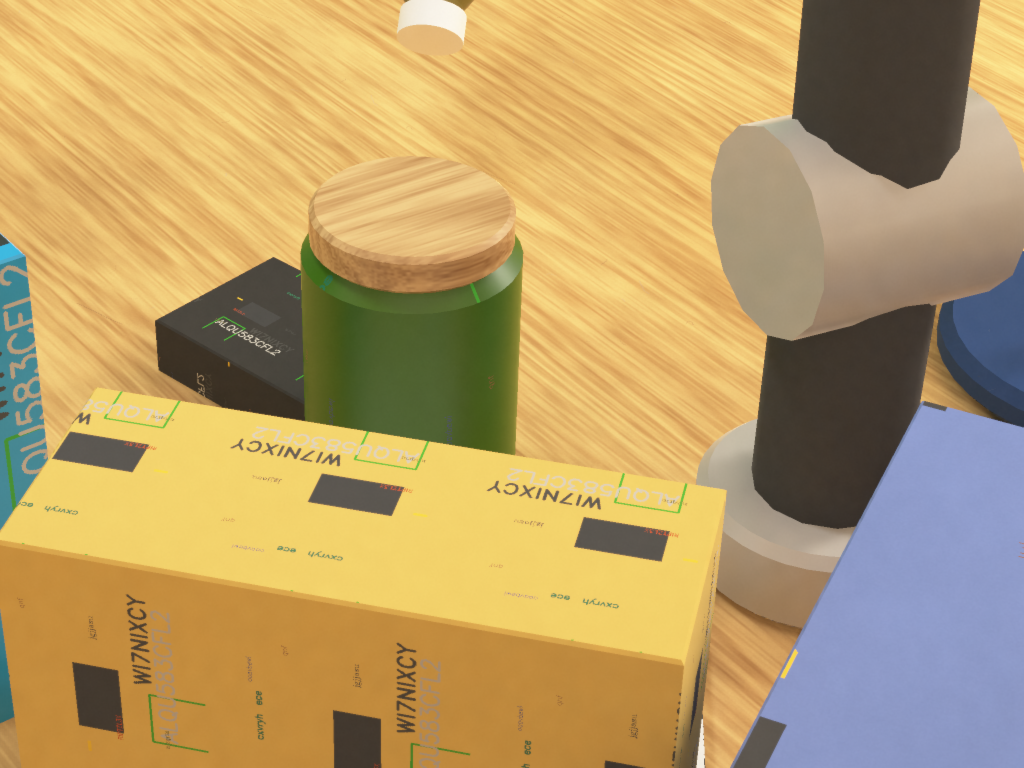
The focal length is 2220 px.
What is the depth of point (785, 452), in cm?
78.8
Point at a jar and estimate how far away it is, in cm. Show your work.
Location: (413, 303)
Edge pixels: (301, 298), (520, 307)
Apparent size = sqrt((520 - 301)^2 + (307 - 298)^2) = 219 px
True size ≈ 7.8 cm
Depth = focal length * true size / apparent size = 2220 * 7.8 / 219 = 79.1 cm
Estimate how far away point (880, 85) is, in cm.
69.7
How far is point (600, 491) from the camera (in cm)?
49.9
